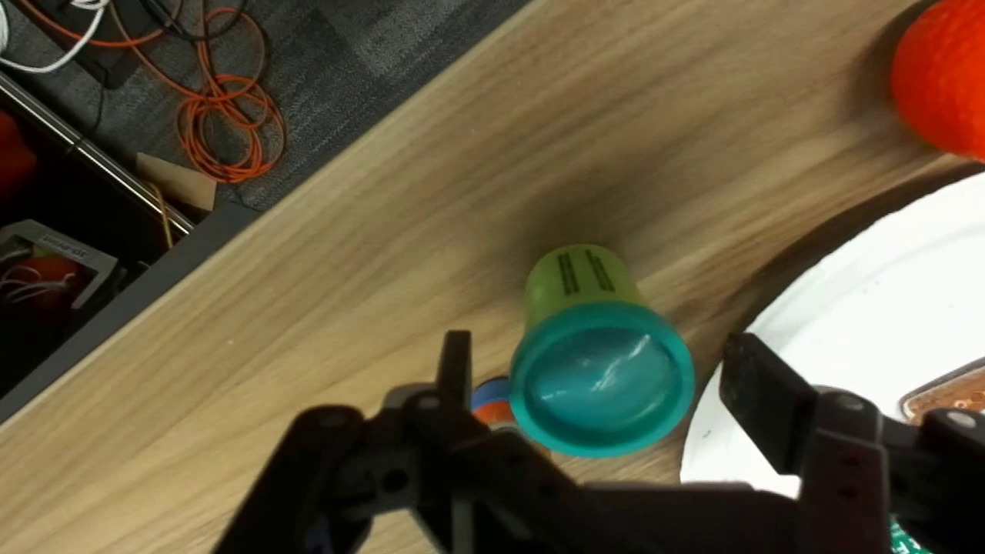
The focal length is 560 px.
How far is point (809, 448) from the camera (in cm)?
9.6
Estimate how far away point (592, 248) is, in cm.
19.0
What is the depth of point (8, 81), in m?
1.17
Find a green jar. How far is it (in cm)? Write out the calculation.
Pixel: (603, 365)
Edge pixels: (521, 339), (694, 371)
Apparent size = √((694 - 521)² + (371 - 339)²) = 176 px
Physical size ≈ 4.7 cm
Distance = focal length · physical size / apparent size = 560 · 4.7 / 176 = 15.0 cm
